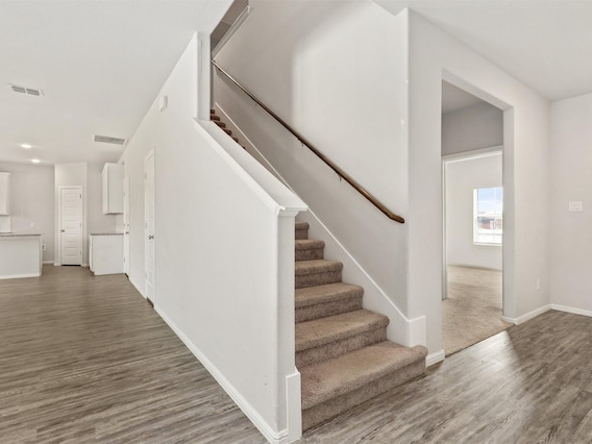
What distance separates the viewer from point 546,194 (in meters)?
4.20

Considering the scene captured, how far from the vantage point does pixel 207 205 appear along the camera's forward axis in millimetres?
2561

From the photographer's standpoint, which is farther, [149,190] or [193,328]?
[149,190]

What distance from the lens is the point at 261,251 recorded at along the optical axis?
1.81 metres

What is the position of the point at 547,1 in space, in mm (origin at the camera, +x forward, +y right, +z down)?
(2389, 1843, -1613)

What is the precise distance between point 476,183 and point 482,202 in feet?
1.55

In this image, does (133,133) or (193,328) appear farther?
(133,133)

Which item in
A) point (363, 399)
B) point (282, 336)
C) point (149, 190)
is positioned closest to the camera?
point (282, 336)

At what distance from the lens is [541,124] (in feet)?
13.4

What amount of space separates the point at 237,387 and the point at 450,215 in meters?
7.88

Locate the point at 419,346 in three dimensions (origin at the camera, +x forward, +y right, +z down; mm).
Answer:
(2531, 958, 967)

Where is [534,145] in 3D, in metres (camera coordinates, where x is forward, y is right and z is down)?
(3.98, 2.91, -0.93)

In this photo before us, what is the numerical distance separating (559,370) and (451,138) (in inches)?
126

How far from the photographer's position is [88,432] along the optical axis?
6.03 feet

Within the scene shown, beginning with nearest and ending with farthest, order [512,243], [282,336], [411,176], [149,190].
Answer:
[282,336] → [411,176] → [512,243] → [149,190]

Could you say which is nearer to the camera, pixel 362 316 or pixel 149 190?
pixel 362 316

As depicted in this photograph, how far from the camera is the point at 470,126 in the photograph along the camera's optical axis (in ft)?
14.7

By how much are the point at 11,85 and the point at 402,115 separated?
428cm

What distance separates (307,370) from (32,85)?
4.31 meters

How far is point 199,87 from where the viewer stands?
2.94 meters

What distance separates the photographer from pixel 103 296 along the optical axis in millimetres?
4985

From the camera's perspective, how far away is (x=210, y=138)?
2.56 metres

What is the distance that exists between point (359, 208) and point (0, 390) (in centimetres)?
301
